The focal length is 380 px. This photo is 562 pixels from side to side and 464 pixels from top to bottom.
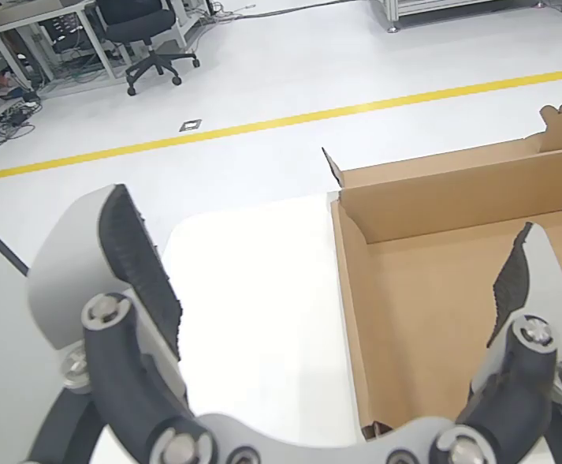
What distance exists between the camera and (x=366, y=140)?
1855mm

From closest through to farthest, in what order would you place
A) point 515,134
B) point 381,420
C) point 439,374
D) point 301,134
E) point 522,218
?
point 381,420
point 439,374
point 522,218
point 515,134
point 301,134

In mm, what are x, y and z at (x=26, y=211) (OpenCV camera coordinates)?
(-1390, -111, 2156)

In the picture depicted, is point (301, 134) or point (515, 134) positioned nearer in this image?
point (515, 134)

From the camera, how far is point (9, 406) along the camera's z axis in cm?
51.7

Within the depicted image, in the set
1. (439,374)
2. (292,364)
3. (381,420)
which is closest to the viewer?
(381,420)

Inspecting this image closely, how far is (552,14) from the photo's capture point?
2.410m

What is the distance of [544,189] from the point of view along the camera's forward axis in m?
0.357

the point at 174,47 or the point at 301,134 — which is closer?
the point at 301,134

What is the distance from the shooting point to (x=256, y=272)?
42.9 cm

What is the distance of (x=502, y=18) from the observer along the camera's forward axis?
8.317 feet

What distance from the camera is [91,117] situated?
2.896m

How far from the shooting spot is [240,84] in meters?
2.717

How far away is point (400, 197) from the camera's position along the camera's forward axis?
37.9cm

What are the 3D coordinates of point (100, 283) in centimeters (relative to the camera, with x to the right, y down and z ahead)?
(-4.3, 1.2, 9.5)

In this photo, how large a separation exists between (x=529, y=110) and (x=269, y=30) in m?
2.575

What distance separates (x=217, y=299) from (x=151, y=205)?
5.270ft

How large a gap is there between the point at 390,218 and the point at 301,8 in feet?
13.142

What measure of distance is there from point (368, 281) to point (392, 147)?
5.143ft

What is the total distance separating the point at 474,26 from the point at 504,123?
1.350 meters

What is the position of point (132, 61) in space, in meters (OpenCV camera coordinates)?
(-1.376, -1.579, 3.490)

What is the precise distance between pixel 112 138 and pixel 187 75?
0.903 metres

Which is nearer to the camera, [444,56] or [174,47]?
[444,56]
